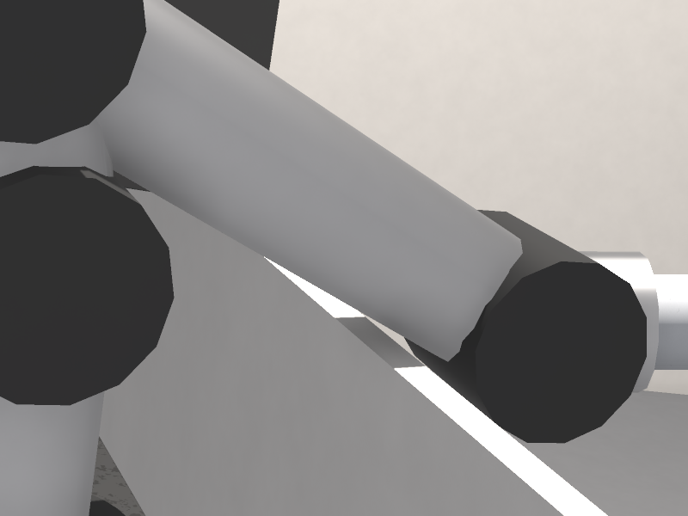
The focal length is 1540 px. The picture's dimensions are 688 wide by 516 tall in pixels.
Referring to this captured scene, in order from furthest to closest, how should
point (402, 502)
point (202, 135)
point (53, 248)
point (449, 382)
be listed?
point (449, 382), point (402, 502), point (202, 135), point (53, 248)

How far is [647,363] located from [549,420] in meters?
0.064

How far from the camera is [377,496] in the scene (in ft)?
2.533

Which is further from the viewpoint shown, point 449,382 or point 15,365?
point 449,382

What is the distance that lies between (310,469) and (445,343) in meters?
0.115

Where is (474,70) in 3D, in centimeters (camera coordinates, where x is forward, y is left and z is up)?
(417.4, -35.4, 50.8)

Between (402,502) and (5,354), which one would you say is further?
(402,502)

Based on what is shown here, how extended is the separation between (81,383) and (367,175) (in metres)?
0.175

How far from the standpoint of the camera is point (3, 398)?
67.1 centimetres

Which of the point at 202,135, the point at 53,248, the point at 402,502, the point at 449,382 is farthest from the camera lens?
the point at 449,382

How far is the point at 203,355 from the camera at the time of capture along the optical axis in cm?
104.6

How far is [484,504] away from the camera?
2.196 feet

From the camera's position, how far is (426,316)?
31.02 inches

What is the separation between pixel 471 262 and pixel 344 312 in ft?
0.317

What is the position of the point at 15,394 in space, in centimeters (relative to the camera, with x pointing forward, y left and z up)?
(65.3, 13.9, -5.8)

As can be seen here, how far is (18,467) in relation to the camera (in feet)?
2.231

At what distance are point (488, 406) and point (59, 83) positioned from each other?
0.987 feet

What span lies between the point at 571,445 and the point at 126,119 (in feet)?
11.069

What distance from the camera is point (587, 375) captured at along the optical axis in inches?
32.26

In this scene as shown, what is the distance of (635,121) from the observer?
4.293m

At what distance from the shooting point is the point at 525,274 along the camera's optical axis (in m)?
0.791

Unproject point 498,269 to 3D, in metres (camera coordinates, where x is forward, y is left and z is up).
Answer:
(0.796, -0.080, -0.006)

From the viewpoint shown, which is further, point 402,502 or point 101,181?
point 402,502
